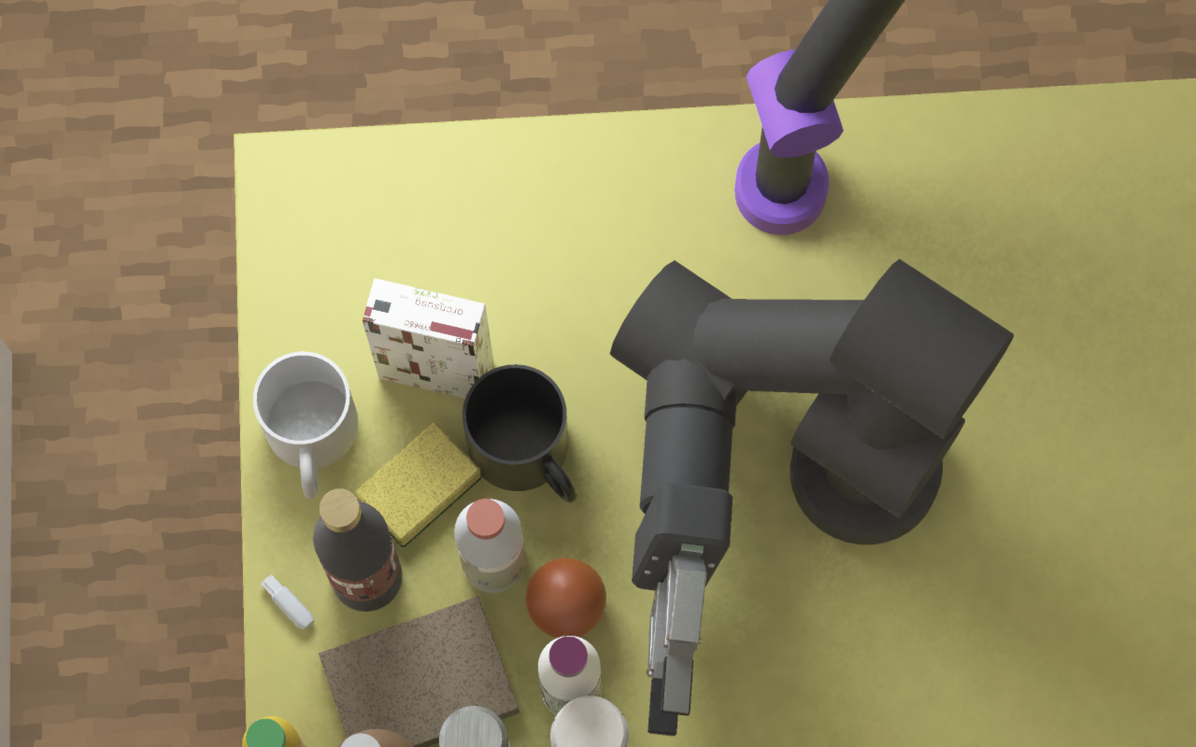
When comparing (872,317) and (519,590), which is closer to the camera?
(872,317)

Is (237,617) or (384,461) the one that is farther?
(237,617)

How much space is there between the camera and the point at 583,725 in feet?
6.776

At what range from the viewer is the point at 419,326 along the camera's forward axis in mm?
2119

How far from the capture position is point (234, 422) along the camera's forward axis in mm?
2891

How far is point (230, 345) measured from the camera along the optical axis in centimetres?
291.8

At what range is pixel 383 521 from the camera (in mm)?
2086

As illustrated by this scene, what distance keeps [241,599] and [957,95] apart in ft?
3.224

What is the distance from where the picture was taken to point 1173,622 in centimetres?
220.2

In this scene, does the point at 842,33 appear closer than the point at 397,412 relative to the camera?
Yes

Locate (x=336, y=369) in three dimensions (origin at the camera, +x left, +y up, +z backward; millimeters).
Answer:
(216, 3, -2192)

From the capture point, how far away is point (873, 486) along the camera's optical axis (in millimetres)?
2090

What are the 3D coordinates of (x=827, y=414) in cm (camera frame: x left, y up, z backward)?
(-18.1, -3.2, -208.4)

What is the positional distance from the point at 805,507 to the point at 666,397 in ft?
0.565

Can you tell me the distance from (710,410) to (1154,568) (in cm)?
41.0

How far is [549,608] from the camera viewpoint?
7.045ft

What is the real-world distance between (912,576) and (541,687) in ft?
1.087
